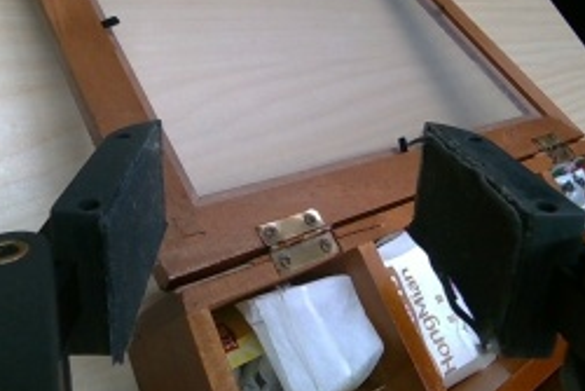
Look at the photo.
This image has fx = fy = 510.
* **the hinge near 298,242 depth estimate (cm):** 15.0
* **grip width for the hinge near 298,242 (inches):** 0.6
